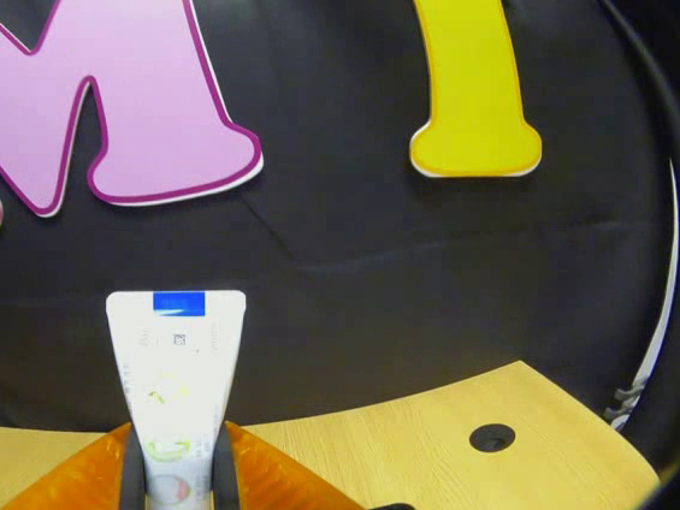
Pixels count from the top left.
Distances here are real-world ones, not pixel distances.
(1) Measure how far the point at x=355, y=448 and the point at x=11, y=90 are from each other. Spell it out.
Solution: fifty-five centimetres
(2) Is the point at x=147, y=277 less than 63 centimetres from the camera? Answer yes or no.
Solution: yes
(3) How far away from the viewer does the point at x=11, y=90 sit? Spell it out.
Solution: twenty-two centimetres
(4) Compare the depth of the point at x=271, y=178 and the point at x=396, y=327. Which is farther?
Solution: the point at x=396, y=327
(5) Out of the point at x=107, y=119 and the point at x=355, y=448, which one is the farther away?
Solution: the point at x=355, y=448
(6) Find the distance between the point at x=172, y=231 and the camera. Spell it out.
Solution: thirty-two centimetres
